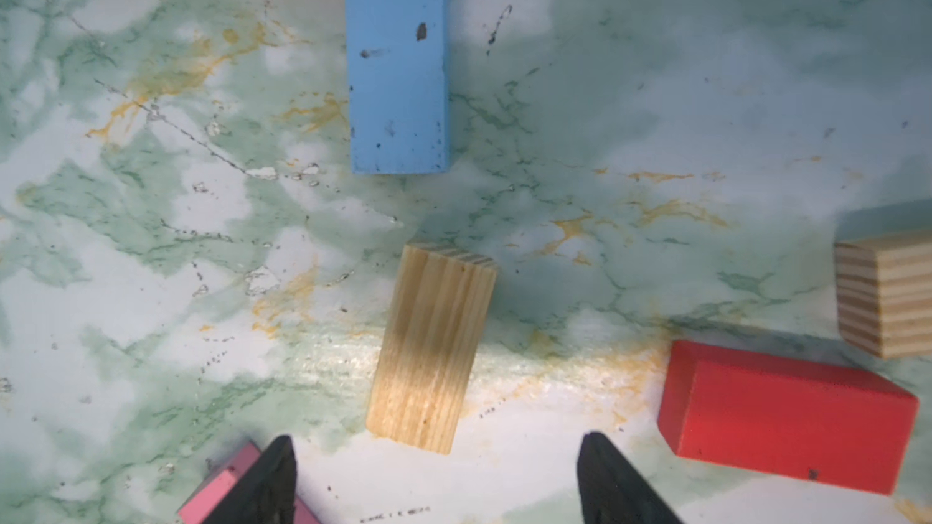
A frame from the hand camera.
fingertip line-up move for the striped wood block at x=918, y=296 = 13.4 cm to the right and 1.9 cm up
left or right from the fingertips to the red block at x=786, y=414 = right
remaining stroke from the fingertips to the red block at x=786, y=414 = 2.3 cm
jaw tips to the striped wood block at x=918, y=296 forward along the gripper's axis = 3.2 cm
